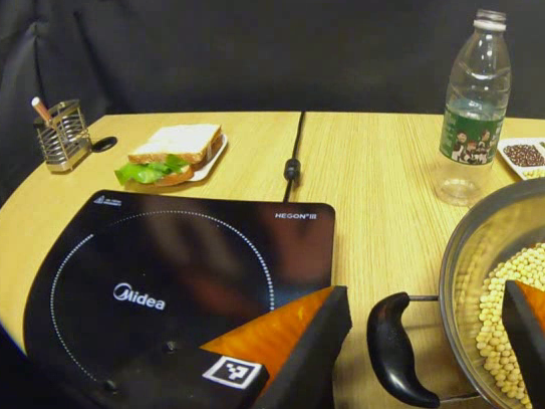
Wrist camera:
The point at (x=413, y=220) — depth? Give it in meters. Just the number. 0.285
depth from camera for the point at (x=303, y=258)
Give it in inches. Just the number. 8.0
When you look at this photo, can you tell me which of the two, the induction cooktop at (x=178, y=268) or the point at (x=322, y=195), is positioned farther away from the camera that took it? point at (x=322, y=195)
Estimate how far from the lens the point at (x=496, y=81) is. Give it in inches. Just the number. 7.8
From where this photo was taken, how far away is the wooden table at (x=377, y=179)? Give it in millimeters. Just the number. 346
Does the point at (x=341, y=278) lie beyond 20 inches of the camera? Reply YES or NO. NO.
